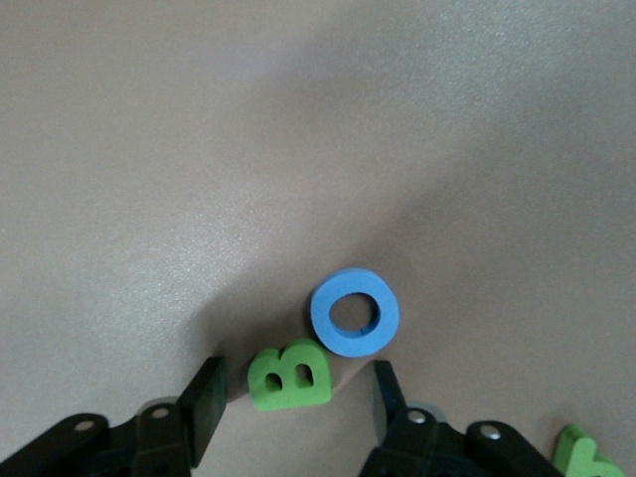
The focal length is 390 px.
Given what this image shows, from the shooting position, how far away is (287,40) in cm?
13.6

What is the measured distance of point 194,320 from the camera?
5.98 inches

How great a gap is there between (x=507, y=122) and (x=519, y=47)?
0.026m

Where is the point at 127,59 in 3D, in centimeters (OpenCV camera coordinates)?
(-7.0, -6.6, 13.8)

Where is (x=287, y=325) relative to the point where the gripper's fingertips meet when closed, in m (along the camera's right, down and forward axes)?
(-0.003, -0.030, -0.013)

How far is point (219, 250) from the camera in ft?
0.484

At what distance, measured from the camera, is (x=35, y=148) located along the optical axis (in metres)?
0.143

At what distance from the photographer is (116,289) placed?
0.494 feet

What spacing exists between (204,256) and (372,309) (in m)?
0.068

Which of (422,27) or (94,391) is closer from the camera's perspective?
(422,27)

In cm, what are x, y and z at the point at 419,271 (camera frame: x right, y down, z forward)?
(3.8, 1.1, 14.7)

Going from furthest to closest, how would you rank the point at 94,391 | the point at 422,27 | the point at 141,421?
the point at 94,391
the point at 422,27
the point at 141,421

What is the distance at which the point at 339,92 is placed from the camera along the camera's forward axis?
13.8 cm

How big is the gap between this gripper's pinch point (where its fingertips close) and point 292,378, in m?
0.021

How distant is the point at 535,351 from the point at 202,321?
0.132 m

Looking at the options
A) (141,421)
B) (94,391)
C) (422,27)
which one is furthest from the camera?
(94,391)

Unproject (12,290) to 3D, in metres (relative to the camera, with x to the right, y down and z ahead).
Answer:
(-0.123, 0.019, 0.152)

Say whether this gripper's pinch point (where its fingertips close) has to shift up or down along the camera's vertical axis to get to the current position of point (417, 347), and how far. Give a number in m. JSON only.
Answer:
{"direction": "up", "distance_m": 0.021}

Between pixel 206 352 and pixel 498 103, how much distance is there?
0.477 feet

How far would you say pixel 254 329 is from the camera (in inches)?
5.98

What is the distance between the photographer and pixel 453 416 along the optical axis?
15.6cm

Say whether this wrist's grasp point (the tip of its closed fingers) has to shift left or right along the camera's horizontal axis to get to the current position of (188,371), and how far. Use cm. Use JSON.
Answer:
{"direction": "left", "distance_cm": 4.3}

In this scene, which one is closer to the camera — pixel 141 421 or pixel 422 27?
pixel 141 421

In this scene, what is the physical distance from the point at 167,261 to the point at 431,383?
4.52 inches

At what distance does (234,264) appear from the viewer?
0.148 meters

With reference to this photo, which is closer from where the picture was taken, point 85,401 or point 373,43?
point 373,43

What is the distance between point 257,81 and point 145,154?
0.050m
